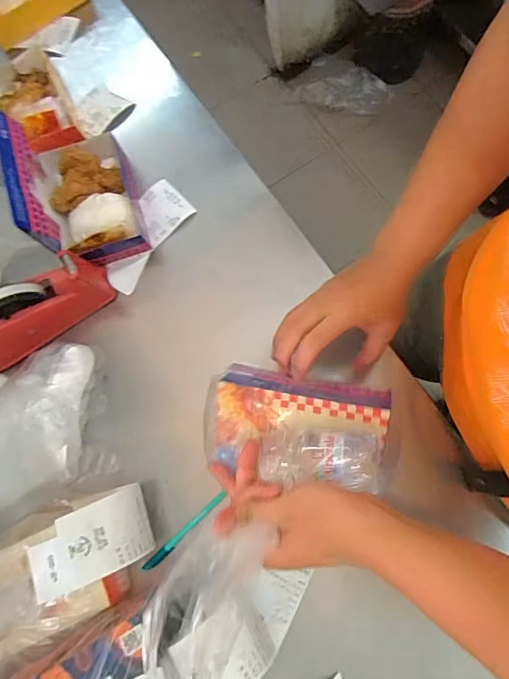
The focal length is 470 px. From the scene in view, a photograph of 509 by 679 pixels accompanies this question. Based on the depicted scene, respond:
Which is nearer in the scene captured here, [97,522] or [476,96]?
[476,96]

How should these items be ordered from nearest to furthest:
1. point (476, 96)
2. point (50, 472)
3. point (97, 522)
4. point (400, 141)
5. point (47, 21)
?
point (476, 96) < point (97, 522) < point (50, 472) < point (47, 21) < point (400, 141)

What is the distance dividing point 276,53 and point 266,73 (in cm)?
10.0

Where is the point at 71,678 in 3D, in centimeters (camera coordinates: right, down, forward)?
(-17.2, 33.0, 51.1)

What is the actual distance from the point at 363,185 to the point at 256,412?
1408mm

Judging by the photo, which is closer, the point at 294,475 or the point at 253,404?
the point at 294,475

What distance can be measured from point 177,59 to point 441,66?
96.6 centimetres

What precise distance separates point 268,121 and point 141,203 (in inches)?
42.56

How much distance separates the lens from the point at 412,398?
2.331 feet

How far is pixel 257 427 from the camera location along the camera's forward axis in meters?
0.493

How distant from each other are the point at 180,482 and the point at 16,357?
0.924 feet

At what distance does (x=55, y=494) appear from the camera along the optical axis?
642 mm

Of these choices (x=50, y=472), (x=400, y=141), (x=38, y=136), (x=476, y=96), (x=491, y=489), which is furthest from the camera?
(x=400, y=141)

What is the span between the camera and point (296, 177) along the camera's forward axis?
1637 mm

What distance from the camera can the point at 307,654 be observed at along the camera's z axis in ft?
2.001

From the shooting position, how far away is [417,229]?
462 mm

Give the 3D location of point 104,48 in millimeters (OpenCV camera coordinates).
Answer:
(-246, -500, 818)

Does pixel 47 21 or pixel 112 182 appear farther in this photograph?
pixel 47 21

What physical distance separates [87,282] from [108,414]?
17.8cm

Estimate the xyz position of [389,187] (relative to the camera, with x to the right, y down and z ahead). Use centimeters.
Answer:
(52.0, -57.3, 169.4)

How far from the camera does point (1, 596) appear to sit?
56.9cm

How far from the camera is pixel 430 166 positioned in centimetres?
43.2

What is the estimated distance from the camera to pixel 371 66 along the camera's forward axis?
64.07 inches
